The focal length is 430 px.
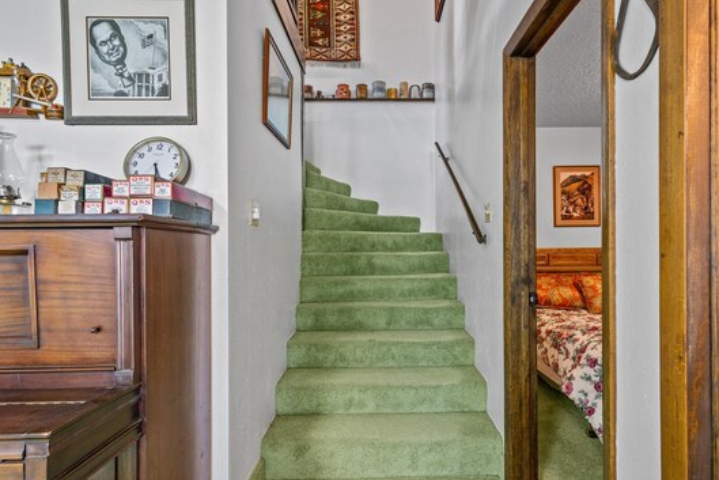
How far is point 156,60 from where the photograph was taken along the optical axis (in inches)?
64.7

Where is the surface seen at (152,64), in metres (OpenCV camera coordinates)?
(-0.76, -0.65, 1.64)

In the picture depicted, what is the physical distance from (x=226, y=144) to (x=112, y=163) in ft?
1.42

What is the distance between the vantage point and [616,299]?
1154 mm

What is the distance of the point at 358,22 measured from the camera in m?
4.74

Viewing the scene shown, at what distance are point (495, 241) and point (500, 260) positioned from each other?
131mm

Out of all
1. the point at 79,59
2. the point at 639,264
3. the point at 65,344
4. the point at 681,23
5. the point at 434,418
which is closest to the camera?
the point at 681,23

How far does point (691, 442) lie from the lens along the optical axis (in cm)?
84

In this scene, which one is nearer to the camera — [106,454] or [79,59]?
[106,454]

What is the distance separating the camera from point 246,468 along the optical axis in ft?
6.22

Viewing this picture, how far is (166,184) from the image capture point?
137 cm

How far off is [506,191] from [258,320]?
4.34 feet

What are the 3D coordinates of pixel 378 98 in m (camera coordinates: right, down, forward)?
(0.21, -1.46, 4.47)

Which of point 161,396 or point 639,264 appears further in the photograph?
point 161,396

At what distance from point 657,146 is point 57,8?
202cm

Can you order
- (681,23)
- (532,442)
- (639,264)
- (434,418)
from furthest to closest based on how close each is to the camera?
(434,418) → (532,442) → (639,264) → (681,23)

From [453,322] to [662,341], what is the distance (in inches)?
79.5

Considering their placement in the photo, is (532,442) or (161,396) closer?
(161,396)

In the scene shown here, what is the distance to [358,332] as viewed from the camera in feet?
9.43

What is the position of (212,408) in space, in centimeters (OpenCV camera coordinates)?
(-56, 65, 168)

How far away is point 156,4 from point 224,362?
1353mm

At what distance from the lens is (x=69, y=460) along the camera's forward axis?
0.98m

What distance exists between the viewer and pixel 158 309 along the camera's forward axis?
1.32m
